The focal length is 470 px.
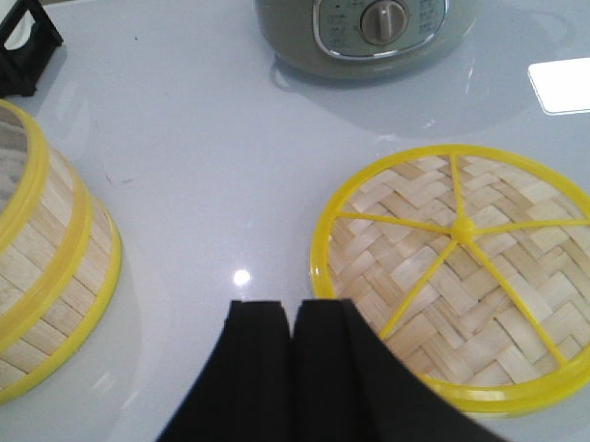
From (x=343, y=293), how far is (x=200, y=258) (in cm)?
13.4

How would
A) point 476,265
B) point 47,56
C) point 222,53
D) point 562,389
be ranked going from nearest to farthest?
point 562,389 → point 476,265 → point 222,53 → point 47,56

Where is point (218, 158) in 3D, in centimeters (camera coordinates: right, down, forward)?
(-7.7, -6.3, 47.8)

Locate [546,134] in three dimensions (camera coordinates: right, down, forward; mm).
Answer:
(226, -78, 435)

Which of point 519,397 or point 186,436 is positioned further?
point 519,397

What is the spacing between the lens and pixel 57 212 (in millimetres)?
338

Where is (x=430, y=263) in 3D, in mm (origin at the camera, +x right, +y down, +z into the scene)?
(93, 30, 332)

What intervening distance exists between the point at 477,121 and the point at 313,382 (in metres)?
0.423

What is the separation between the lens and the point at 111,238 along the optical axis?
410 mm

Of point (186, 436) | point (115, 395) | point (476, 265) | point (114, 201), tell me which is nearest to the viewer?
point (186, 436)

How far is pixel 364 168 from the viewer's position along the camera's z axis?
0.417 m

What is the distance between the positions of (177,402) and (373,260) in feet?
0.565

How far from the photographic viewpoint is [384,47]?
44.5 centimetres

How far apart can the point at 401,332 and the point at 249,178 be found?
21.3cm

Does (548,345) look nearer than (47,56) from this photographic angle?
Yes

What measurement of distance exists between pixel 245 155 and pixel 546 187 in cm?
26.7

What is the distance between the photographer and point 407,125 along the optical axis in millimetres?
467

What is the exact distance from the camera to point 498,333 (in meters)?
0.305

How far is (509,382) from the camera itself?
29.6 cm

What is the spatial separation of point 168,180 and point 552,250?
0.337m

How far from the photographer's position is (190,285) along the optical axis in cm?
39.5

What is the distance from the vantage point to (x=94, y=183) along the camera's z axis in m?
0.482

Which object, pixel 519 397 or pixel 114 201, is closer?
pixel 519 397
